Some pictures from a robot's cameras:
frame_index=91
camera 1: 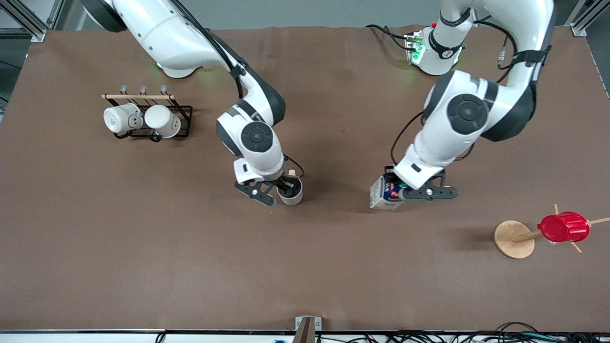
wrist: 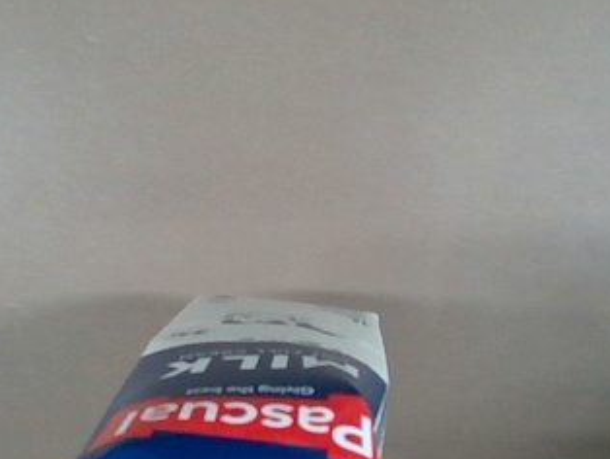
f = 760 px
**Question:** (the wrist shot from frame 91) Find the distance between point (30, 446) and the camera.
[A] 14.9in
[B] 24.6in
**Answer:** [A]

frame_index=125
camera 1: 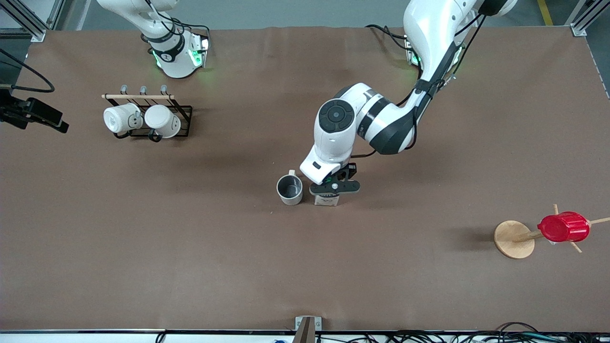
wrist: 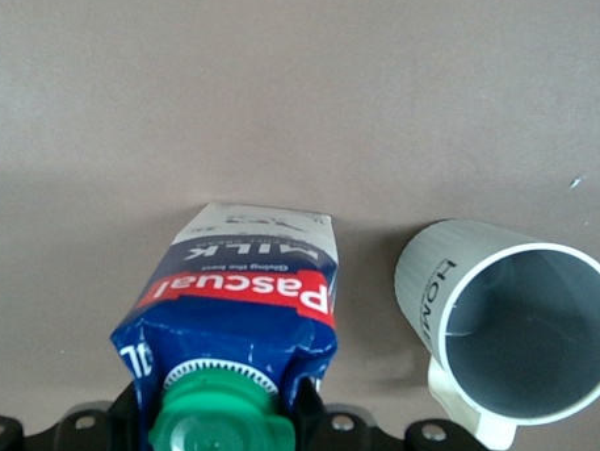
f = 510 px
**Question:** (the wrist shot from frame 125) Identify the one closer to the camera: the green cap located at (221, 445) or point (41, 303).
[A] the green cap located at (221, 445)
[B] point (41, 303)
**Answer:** [A]

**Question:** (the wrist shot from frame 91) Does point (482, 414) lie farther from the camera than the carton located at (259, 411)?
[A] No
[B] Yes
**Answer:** [B]

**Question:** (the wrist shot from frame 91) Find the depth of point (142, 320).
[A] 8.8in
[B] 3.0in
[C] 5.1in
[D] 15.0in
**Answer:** [D]

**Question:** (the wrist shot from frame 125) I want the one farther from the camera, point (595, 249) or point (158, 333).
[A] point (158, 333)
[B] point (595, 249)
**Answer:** [B]

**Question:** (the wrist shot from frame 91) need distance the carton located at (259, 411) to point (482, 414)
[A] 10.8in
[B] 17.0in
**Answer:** [A]

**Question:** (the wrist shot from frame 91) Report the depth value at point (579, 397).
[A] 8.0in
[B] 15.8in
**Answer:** [B]

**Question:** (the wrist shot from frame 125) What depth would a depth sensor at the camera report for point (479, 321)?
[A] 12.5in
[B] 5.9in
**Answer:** [A]

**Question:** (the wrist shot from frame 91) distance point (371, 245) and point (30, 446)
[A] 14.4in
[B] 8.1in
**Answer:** [B]

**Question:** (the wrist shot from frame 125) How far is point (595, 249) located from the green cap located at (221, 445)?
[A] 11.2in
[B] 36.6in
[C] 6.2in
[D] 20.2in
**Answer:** [A]

